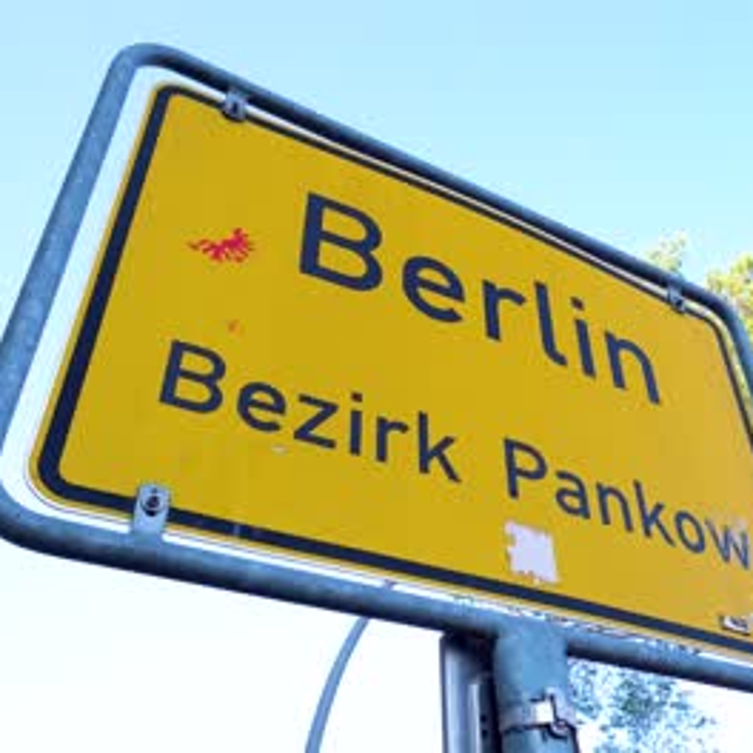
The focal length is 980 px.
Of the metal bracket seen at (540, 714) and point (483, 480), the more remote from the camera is point (483, 480).
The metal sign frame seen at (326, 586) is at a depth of 1.11 m.
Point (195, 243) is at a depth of 1.37 m.
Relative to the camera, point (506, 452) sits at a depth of 1.41 m.
